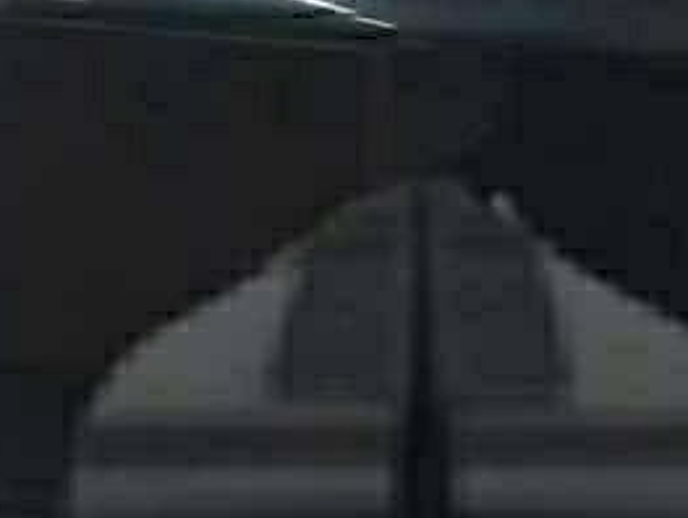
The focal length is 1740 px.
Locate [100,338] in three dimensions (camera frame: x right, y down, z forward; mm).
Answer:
(-70, 23, 507)

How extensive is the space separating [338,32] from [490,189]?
0.199 ft

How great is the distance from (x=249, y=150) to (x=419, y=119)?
0.05m

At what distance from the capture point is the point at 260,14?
0.47 meters

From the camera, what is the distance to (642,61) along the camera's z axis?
1.523 ft

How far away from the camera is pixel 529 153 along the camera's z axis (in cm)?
47.1

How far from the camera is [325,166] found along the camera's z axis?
47.9 cm

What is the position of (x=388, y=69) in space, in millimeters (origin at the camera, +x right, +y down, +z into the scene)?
(12, -52, 469)

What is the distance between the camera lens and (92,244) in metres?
0.50

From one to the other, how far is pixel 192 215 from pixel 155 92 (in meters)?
0.04

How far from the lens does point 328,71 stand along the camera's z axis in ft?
1.55

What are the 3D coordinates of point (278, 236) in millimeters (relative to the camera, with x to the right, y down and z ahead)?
(-18, -6, 487)

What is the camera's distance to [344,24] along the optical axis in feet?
1.54

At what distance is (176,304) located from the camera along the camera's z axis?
0.50 m

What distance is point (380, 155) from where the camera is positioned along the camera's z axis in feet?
1.56
